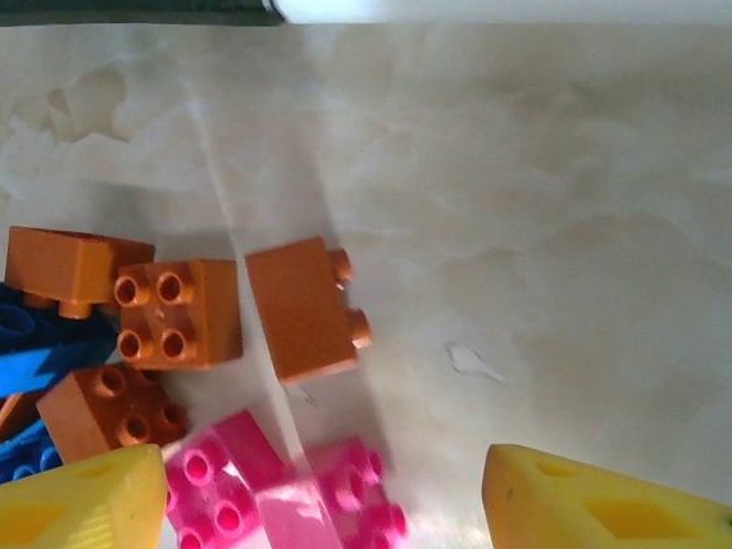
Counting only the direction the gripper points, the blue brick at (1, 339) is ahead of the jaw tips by 0.056 m.
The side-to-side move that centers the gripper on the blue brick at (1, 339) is 0.094 m left.
